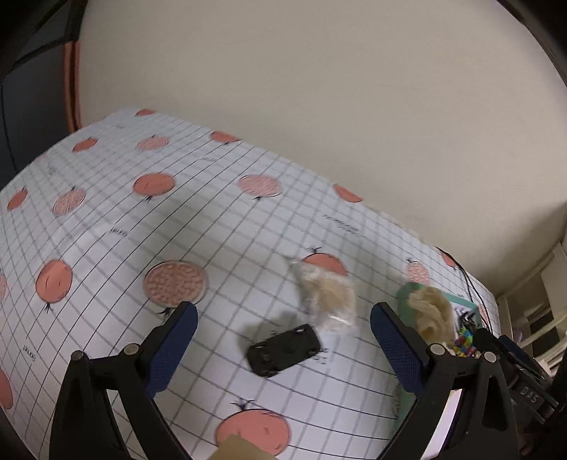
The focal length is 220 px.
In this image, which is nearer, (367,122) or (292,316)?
(292,316)

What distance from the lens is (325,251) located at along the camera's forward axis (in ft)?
1.006

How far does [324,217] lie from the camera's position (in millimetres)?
353

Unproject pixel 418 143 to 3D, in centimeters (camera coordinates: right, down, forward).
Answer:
(28.0, -20.4, 34.7)

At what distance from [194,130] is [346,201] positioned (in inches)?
14.78

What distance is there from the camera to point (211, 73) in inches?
15.82

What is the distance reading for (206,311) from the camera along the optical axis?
20.8cm

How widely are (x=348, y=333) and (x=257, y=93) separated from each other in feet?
1.626

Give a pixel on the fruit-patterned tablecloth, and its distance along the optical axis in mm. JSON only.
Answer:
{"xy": [106, 219], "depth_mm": 230}

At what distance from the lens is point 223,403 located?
15.5cm

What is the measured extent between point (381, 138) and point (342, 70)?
161 millimetres

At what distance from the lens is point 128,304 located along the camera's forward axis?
0.597 feet

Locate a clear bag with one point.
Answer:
[329, 297]

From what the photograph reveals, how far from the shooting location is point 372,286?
0.953 feet

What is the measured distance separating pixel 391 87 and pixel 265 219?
356 millimetres

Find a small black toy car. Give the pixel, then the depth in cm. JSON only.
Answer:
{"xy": [283, 350], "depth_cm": 18.2}

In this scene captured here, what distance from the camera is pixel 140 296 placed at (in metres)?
0.193

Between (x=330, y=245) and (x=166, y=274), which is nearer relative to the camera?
(x=166, y=274)

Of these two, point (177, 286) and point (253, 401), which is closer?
point (253, 401)

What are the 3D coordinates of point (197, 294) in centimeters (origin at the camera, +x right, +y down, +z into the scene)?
(-9.1, 5.6, 21.6)
